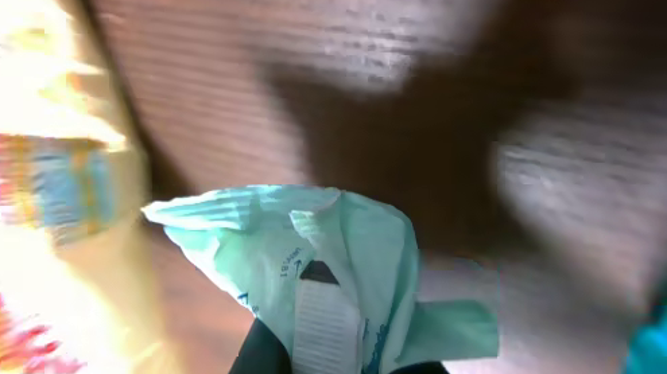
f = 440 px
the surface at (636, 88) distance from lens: 0.070 m
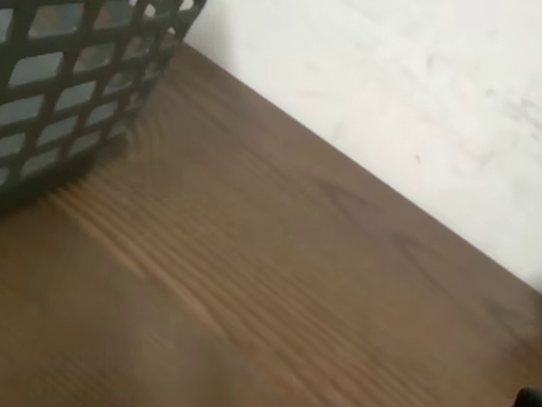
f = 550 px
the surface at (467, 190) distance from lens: 0.599 m
